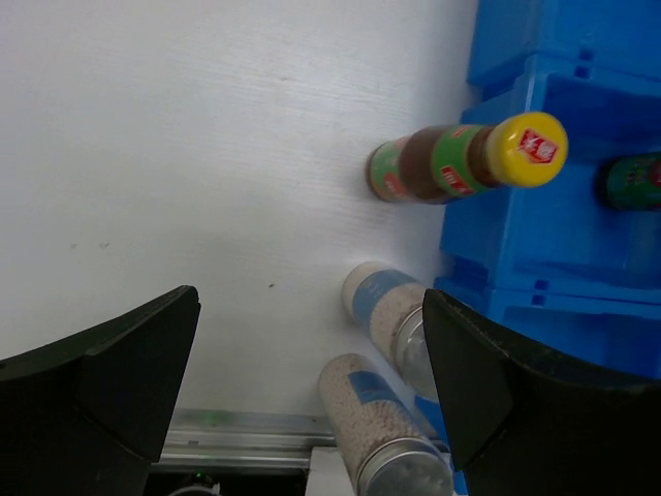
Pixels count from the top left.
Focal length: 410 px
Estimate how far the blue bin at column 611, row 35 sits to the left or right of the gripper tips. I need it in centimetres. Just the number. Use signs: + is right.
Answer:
19.8
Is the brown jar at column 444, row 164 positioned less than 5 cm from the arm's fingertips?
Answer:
No.
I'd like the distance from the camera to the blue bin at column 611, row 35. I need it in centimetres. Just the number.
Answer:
26.9
